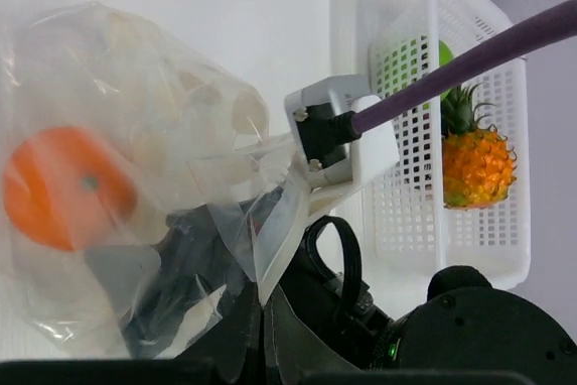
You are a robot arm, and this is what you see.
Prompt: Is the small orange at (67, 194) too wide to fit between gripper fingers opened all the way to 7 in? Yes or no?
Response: No

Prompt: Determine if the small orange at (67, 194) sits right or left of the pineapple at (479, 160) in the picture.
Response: Left

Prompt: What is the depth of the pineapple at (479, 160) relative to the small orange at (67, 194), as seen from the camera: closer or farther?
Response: Farther

